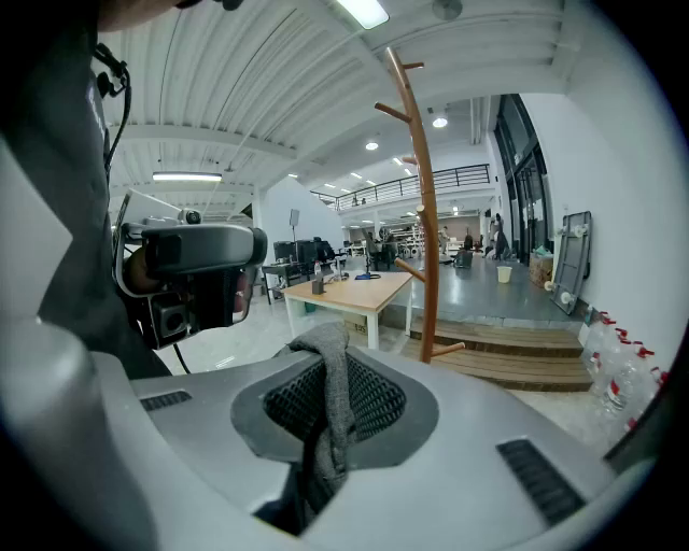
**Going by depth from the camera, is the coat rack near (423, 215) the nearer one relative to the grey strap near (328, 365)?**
nope

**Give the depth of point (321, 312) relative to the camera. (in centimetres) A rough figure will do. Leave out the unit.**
283

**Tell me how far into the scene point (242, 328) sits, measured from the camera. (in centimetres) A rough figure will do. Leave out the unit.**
229

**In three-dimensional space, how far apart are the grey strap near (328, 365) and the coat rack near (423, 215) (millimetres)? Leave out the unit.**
297

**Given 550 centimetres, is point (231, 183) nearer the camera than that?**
yep

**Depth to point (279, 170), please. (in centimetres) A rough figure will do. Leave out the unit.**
269

